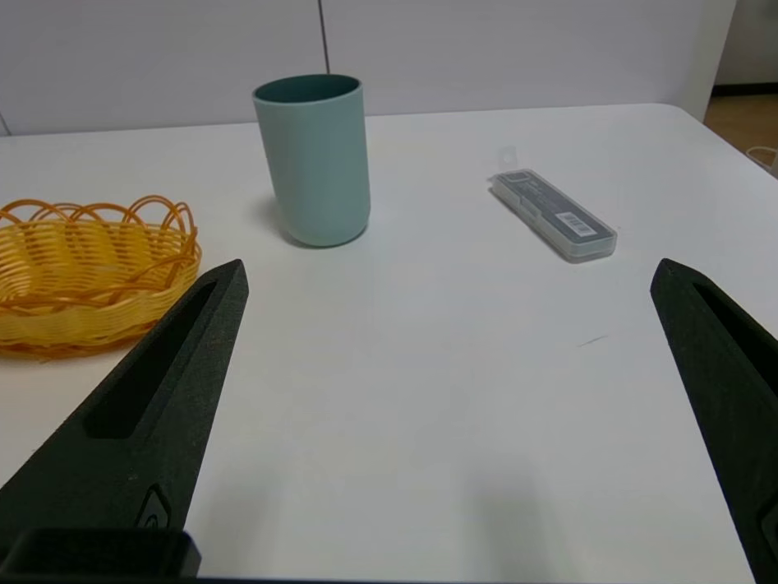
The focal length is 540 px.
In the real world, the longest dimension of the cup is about 12 centimeters.
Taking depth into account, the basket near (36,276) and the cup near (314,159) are 20 centimeters apart.
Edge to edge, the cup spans 7 centimeters.
